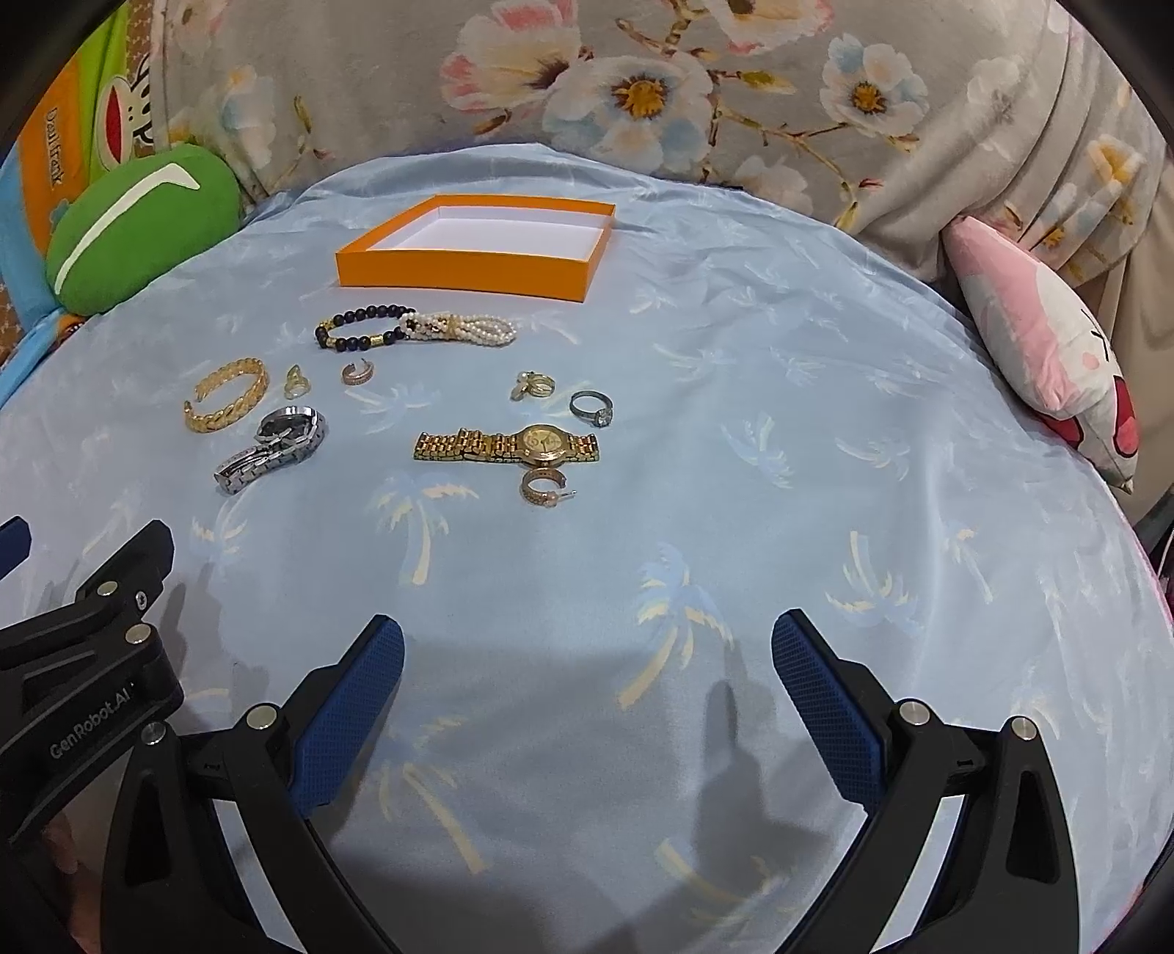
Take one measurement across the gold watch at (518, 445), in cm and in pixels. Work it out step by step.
Real size ~ 7.8 cm
Opposite edges: (416, 445), (597, 445)
Size in pixels = 597 - 416 = 181 px
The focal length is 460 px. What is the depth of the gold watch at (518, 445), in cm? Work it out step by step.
Distance = focal length * real size / size in pixels = 460 * 7.8 / 181 = 19.8 cm
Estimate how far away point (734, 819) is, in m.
0.100
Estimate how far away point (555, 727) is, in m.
0.116
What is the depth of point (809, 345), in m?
0.313
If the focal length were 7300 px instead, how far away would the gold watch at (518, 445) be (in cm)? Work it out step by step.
Distance = focal length * real size / size in pixels = 7300 * 7.8 / 181 = 314.6 cm
